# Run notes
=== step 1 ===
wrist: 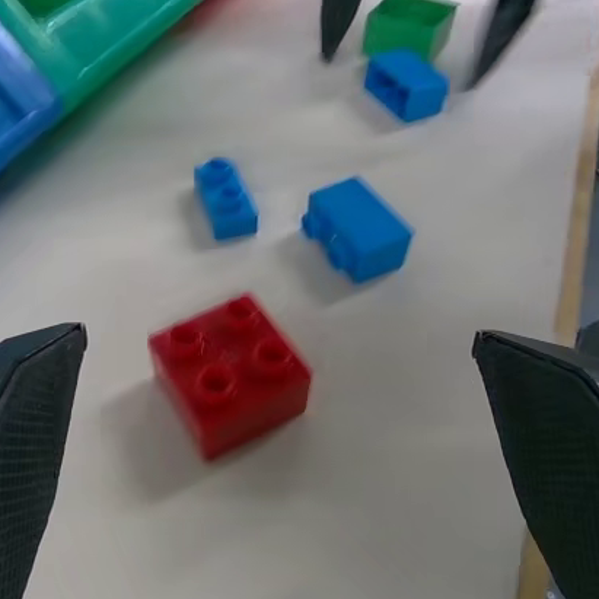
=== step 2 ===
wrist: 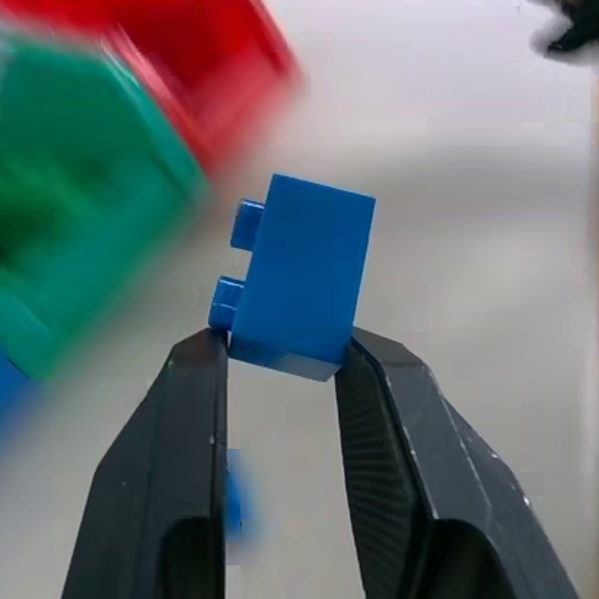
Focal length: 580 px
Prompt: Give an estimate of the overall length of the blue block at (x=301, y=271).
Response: 3.4 cm.

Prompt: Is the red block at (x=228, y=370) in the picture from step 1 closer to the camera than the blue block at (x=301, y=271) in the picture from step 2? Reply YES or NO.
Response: NO.

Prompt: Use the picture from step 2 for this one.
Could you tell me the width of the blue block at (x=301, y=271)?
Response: 1.9 cm.

